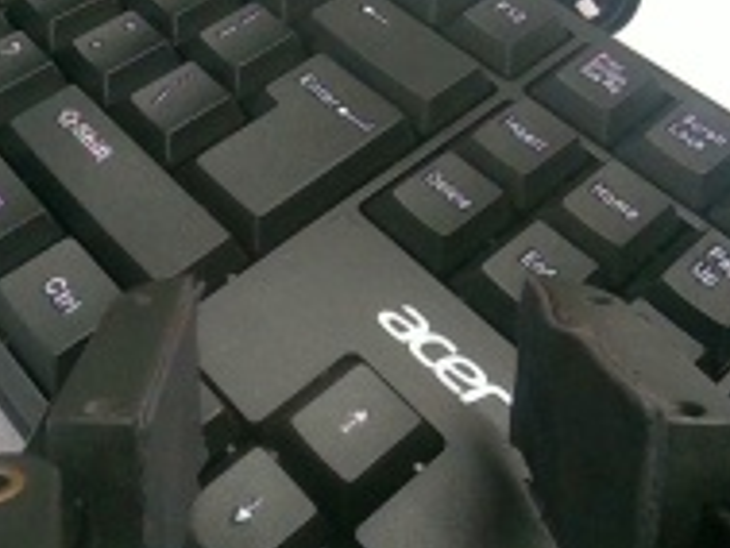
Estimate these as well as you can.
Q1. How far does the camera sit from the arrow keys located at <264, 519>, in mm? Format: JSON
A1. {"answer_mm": 105}

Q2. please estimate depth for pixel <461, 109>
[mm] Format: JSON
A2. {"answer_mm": 151}

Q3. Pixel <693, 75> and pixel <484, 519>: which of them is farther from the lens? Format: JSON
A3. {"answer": "pixel <693, 75>"}

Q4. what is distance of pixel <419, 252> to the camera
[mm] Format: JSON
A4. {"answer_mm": 134}

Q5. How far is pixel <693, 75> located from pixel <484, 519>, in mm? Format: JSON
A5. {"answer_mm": 124}

